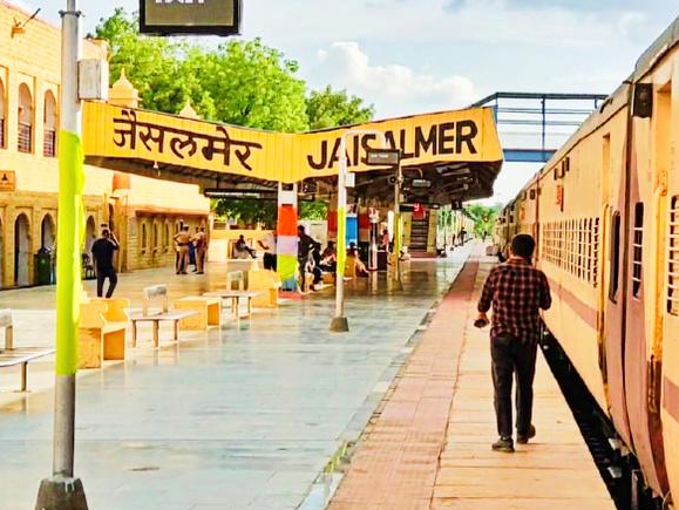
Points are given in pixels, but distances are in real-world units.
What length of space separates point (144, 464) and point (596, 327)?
11.8 feet

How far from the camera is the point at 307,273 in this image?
3603 cm

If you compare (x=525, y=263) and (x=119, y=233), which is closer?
(x=525, y=263)

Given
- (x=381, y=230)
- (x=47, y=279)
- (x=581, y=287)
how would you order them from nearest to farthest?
(x=581, y=287) < (x=47, y=279) < (x=381, y=230)

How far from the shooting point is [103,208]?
148 ft

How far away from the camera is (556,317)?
16.6 m

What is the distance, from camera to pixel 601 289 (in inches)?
387

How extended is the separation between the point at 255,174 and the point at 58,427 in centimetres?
2358

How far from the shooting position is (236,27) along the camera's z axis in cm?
760

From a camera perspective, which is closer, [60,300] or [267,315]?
[60,300]

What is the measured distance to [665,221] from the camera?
6668mm

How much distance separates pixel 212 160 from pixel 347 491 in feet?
75.2

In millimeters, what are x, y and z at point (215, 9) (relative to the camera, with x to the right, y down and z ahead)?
(-715, -1409, 7613)

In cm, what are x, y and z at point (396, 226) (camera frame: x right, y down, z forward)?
(150, -73, 3457)

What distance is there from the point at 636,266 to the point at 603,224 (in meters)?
2.20

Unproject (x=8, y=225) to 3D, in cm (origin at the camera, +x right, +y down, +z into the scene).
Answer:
(-890, -79, 3583)

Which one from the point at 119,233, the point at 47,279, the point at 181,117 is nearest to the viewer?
the point at 181,117

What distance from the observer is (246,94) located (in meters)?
67.2

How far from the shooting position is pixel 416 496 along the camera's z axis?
8.30 meters

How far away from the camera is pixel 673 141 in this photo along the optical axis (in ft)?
21.0

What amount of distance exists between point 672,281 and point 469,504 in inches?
88.8

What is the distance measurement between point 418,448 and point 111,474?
233 centimetres
